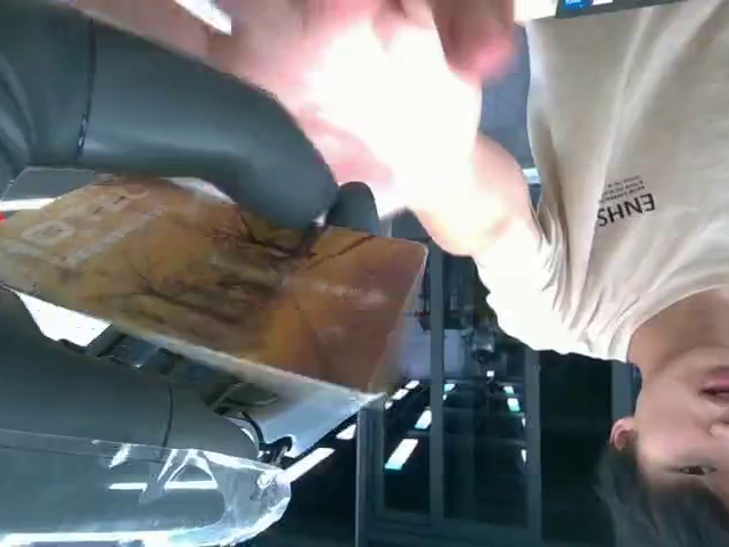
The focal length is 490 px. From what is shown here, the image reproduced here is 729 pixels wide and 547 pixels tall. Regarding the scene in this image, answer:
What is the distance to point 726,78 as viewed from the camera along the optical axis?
0.615 meters

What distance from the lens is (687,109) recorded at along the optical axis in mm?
621

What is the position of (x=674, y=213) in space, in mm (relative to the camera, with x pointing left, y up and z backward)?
(-363, 70, -608)

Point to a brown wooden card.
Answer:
[216, 279]

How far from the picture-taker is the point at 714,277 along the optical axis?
58.8 centimetres

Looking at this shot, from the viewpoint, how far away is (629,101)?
629mm

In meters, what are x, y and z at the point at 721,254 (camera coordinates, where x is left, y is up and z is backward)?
(-0.406, 0.021, -0.594)

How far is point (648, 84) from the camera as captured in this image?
2.057 feet

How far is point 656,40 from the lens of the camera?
61.1 cm

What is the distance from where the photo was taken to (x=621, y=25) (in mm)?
615

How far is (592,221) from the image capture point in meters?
0.635

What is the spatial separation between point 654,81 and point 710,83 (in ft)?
0.195

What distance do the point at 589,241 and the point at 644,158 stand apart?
0.119 metres
